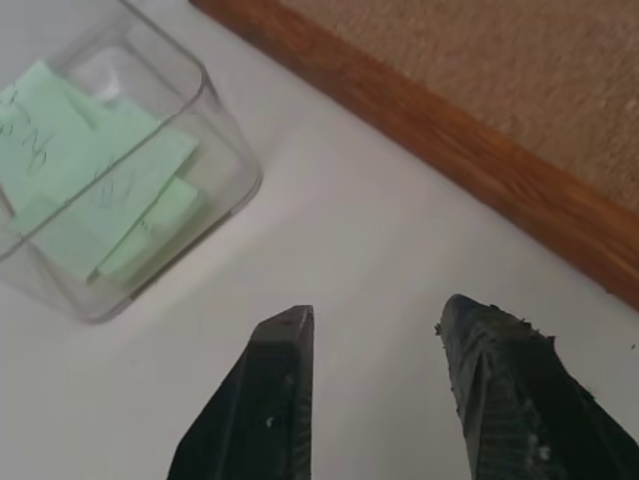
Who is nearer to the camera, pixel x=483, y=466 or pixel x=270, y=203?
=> pixel x=483, y=466
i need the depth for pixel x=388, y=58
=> 235mm
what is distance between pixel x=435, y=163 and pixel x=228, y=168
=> 82mm
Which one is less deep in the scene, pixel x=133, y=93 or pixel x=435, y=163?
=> pixel x=435, y=163
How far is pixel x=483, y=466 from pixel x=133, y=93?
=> 251mm
